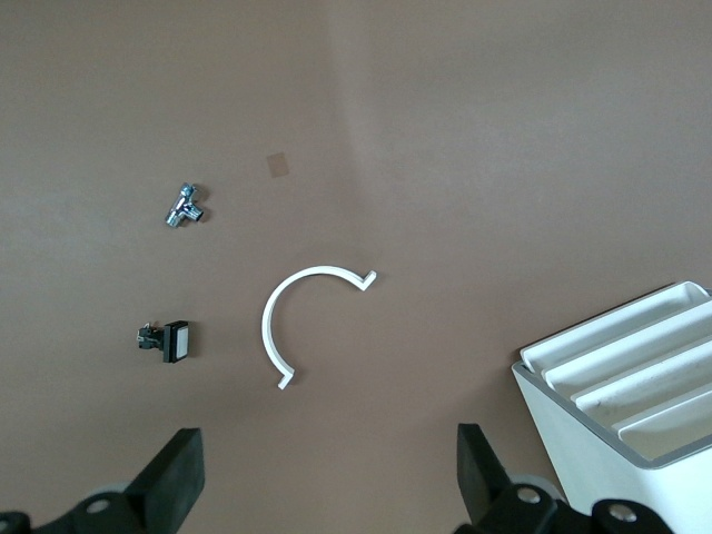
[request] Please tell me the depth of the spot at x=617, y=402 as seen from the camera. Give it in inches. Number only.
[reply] 17.6
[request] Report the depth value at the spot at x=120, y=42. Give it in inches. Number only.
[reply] 21.6
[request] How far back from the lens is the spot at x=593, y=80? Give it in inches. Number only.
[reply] 22.6
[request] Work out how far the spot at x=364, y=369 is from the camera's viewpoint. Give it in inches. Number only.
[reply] 23.4
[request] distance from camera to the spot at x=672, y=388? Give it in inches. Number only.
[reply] 17.5
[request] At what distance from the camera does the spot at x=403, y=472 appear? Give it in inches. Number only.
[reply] 24.0
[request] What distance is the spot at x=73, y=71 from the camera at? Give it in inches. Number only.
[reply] 21.7
